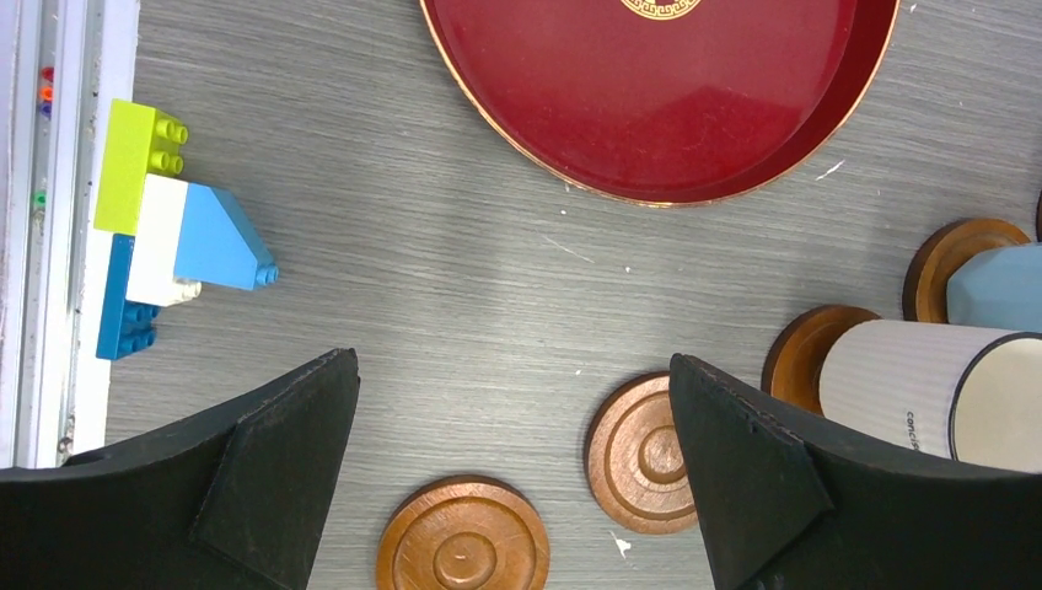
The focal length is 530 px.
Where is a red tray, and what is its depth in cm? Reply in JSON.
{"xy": [671, 98], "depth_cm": 33.2}
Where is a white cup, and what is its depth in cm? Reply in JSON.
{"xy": [932, 386], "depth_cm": 26.5}
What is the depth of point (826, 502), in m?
0.073
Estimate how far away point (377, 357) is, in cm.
31.9
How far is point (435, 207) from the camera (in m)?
0.316
